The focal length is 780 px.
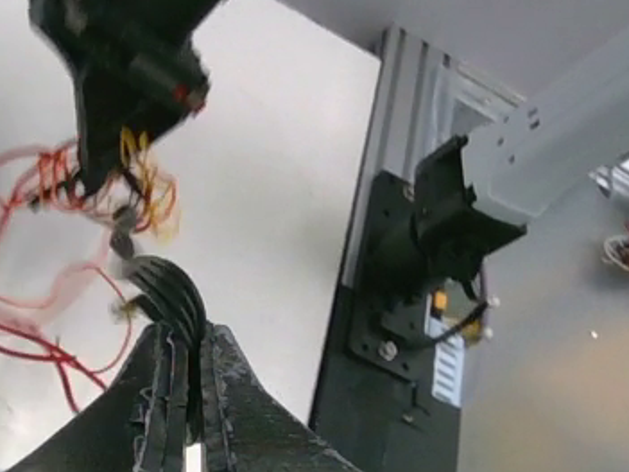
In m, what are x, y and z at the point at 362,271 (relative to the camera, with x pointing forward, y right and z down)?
(0.678, 0.039, 0.031)

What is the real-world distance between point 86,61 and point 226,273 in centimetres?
25.5

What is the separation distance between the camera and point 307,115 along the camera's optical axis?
2.412 feet

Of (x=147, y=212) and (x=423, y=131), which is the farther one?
(x=423, y=131)

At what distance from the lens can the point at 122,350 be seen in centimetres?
53.2

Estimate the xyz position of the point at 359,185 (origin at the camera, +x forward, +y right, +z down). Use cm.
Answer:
(72.9, 3.8, -4.6)

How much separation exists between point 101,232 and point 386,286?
248 millimetres

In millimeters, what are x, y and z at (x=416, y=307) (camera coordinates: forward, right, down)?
(687, 85, 62)

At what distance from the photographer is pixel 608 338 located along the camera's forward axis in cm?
81.5

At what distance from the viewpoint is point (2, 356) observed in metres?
0.485

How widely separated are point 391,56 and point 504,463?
420 millimetres

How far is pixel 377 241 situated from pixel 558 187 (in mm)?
199

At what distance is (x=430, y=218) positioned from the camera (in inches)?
23.35

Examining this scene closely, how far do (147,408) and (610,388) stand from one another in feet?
2.487

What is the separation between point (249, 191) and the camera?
0.657 meters

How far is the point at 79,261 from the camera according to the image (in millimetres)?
545

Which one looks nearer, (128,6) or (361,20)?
(128,6)

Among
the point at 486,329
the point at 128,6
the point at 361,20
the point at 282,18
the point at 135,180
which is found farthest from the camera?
the point at 361,20

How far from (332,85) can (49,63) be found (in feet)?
0.928

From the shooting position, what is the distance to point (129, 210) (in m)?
0.488

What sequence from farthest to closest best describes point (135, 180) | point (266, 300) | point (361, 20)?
point (361, 20) > point (266, 300) > point (135, 180)

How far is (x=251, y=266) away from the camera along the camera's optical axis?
624 mm
